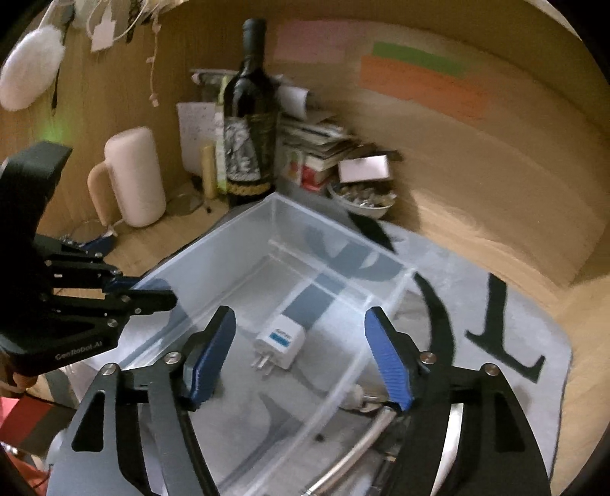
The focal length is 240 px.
Query: Can you tell how far the box seen at (214, 244) is from the camera?
Result: 20.1 cm
Query: The plug adapter seen at (280, 340) is how far from the camera?
Result: 17.1 cm
Query: Could you check which is nearer to the camera, pixel (133, 321) or pixel (408, 348)?
Result: pixel (408, 348)
Query: Which is the more faraway one, pixel (230, 147) or pixel (413, 254)?
Result: pixel (413, 254)
Query: Pixel (386, 267): more than 38 cm from the lens or not? True or false?
Result: false
